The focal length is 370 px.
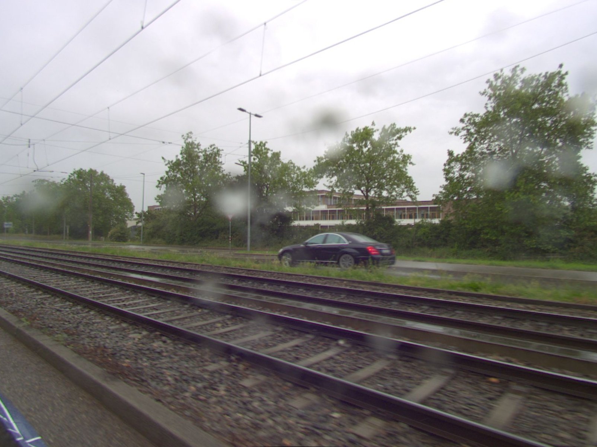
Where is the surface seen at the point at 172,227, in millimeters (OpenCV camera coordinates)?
(-17634, 474, 51930)

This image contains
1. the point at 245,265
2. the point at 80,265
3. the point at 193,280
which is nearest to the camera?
the point at 193,280

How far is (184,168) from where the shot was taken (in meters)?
45.3

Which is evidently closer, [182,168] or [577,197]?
[577,197]

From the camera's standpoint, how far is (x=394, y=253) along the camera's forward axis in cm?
1227

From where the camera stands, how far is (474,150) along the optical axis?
29833mm

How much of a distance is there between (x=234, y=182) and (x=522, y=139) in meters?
30.8

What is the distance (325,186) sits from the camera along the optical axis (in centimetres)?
3732

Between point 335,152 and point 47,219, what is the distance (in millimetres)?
73231

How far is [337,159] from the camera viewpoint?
30473 millimetres

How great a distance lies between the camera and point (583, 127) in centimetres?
2412

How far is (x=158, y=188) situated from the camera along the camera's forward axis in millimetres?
46774

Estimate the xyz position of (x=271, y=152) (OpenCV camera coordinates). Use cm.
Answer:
(-308, -772, 4148)

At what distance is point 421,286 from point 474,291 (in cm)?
115

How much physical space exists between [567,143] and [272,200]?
25.7 m

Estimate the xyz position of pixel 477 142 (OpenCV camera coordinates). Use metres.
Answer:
(14.10, -6.20, 29.35)

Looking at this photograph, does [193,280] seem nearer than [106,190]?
Yes

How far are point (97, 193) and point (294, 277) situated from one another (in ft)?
251

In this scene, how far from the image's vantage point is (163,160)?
157 ft

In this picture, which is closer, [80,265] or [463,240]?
[80,265]

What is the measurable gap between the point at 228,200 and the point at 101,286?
32.3 meters

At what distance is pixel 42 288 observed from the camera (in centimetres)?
936

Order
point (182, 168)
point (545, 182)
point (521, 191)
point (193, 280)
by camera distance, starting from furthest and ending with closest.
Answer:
point (182, 168) → point (545, 182) → point (521, 191) → point (193, 280)
